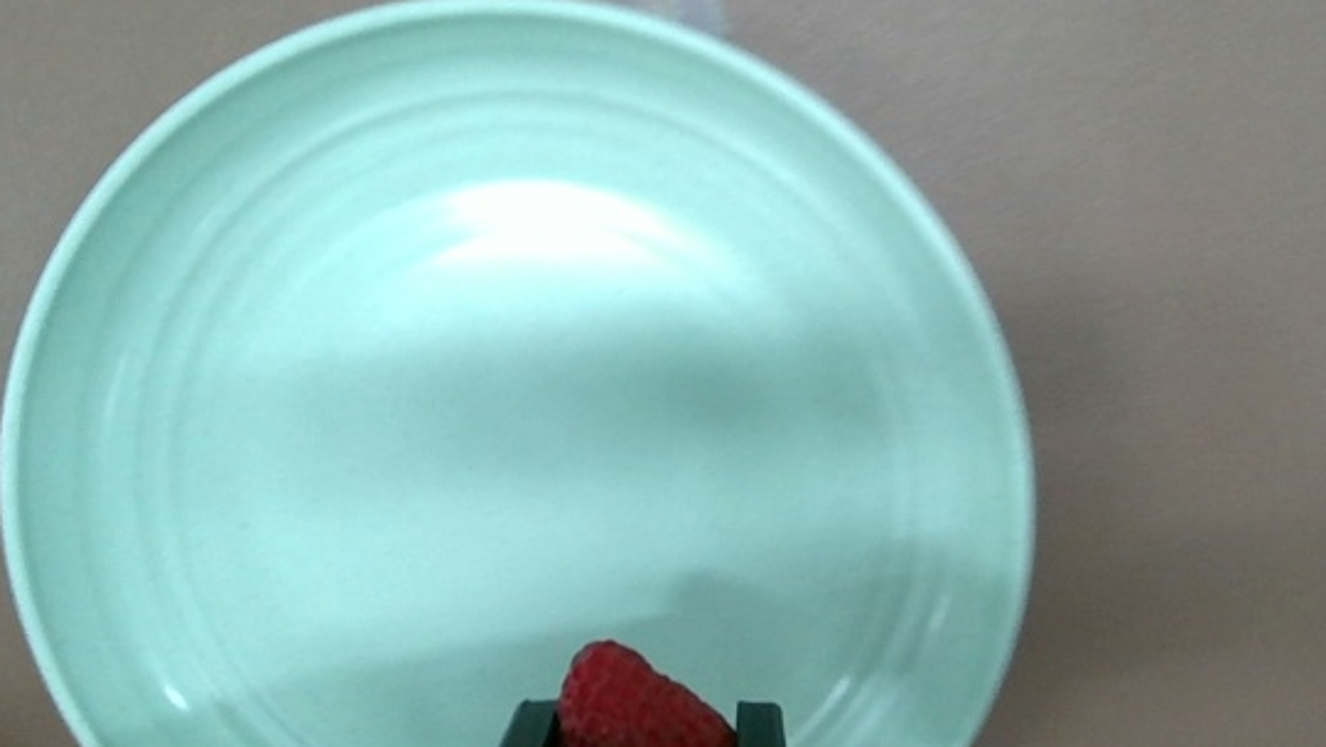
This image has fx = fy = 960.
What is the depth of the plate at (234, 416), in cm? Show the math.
Real size ≈ 19.4 cm
Opposite edges: (1, 443), (1022, 403)
Size in pixels = √((1022 - 1)² + (443 - 403)²) = 1022 px
Distance = focal length × real size / size in pixels = 960 × 19.4 / 1022 = 18.2 cm
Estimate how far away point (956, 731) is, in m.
0.192
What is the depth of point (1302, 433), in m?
0.205
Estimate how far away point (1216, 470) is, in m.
0.206
